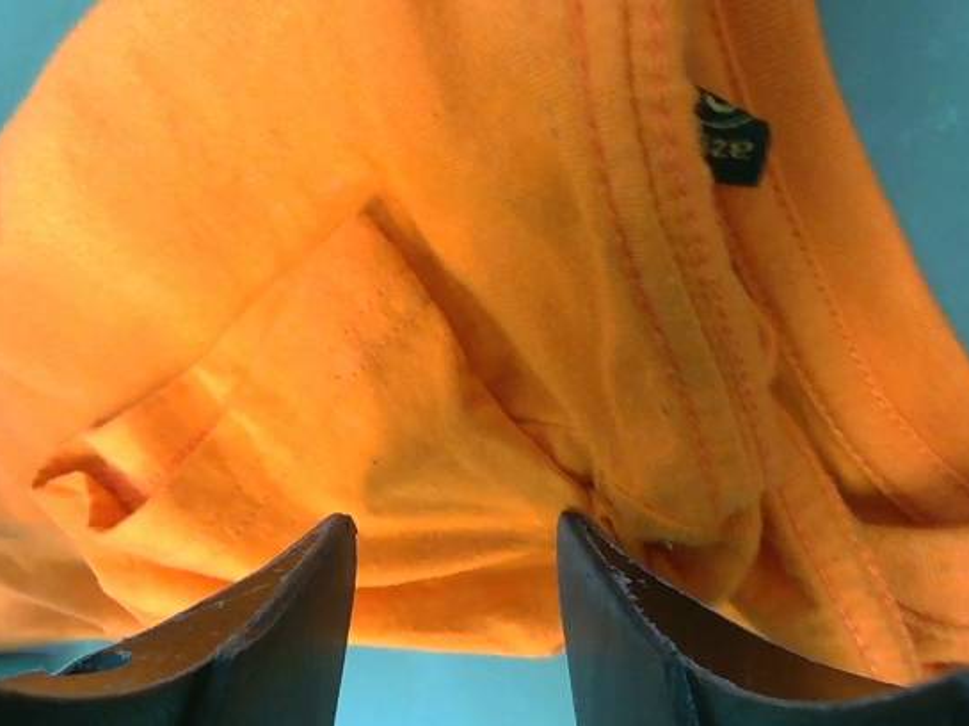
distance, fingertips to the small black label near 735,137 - 9.0 centimeters.
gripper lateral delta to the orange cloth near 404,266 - 0.8 centimeters left.
